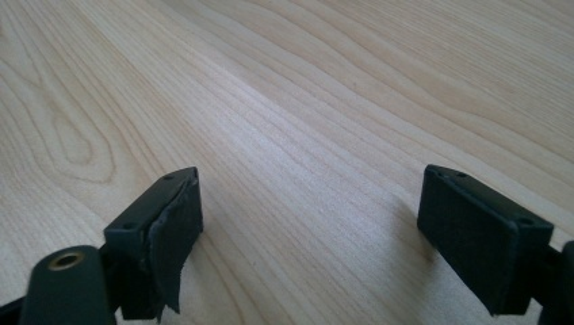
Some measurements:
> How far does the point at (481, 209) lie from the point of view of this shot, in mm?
66mm
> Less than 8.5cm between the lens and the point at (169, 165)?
no
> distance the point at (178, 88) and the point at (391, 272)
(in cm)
11.6cm
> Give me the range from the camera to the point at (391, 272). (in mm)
96mm
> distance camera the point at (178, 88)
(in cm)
13.4cm
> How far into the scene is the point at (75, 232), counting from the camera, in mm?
102mm
